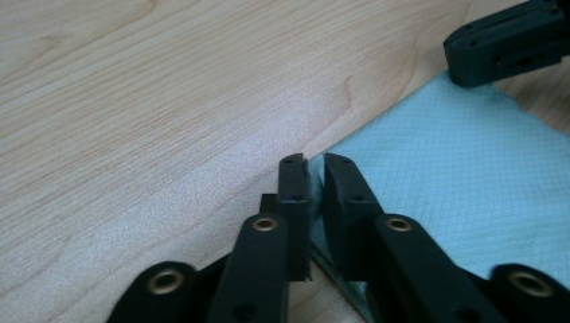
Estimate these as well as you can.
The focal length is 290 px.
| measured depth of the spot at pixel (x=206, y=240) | 10 centimetres |
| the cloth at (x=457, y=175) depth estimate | 10 centimetres |
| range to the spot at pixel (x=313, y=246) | 9 centimetres |
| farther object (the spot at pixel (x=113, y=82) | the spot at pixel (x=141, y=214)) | the spot at pixel (x=113, y=82) |
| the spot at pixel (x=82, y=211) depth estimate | 10 centimetres |
